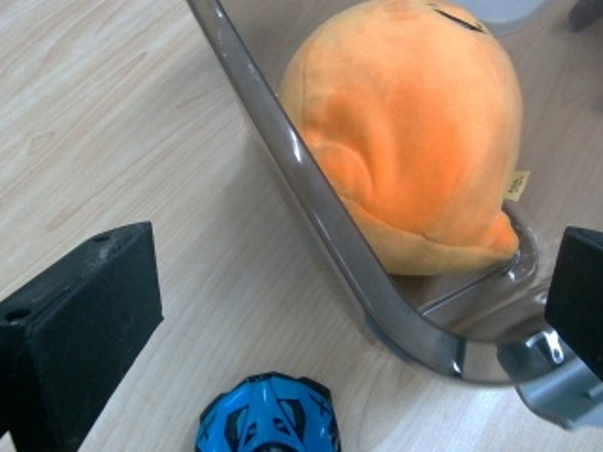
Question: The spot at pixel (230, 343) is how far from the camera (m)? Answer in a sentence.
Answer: The depth is 0.228 m.

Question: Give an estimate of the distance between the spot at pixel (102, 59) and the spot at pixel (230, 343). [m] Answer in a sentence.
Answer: The distance is about 0.241 m.

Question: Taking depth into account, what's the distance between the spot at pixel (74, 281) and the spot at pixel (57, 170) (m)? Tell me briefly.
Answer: Around 0.248 m.

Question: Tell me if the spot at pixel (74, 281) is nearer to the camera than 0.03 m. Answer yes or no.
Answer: No.

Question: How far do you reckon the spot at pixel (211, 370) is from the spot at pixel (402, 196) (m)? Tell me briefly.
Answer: About 0.140 m, straight-line.

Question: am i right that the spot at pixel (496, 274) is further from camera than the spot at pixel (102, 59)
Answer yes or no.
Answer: No.

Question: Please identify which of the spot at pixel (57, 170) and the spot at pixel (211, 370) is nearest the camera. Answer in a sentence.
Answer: That's the spot at pixel (211, 370).

